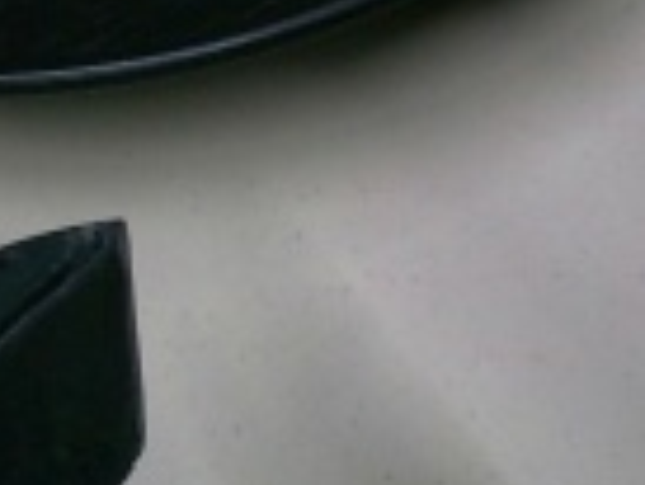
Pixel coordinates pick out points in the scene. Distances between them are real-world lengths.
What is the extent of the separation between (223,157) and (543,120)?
0.045 m

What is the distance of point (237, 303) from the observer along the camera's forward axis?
0.453 feet

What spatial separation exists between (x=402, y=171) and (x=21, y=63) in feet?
0.169

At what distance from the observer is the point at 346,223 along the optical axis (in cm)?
14.0

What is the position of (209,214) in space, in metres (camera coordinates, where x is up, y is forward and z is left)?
(0.004, 0.145, 0.015)

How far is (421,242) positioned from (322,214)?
0.047ft

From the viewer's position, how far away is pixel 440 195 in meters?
0.138

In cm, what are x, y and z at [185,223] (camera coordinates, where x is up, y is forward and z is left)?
(0.3, 14.6, 1.8)

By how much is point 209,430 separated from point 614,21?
0.260 ft

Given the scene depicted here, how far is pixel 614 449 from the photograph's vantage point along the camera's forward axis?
0.382 ft

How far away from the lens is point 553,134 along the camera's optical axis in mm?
138

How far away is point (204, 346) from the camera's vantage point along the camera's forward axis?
13.7 cm

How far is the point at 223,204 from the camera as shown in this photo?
146mm

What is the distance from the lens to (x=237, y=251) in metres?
0.142

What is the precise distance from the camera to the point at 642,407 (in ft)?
0.386

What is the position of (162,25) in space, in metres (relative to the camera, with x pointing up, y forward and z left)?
(0.029, 0.141, 0.021)

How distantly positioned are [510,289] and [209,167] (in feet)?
0.155
